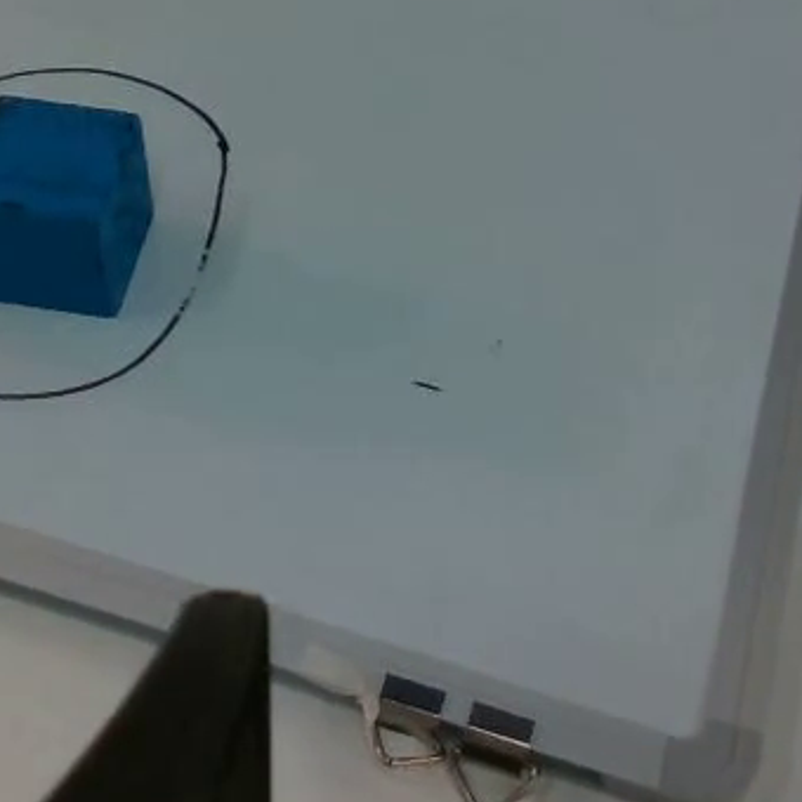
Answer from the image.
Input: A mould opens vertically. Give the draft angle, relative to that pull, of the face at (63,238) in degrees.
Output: 1 deg.
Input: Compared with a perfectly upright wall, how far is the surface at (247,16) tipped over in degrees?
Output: 90 deg.
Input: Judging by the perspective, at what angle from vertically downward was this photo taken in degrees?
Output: 37 deg.
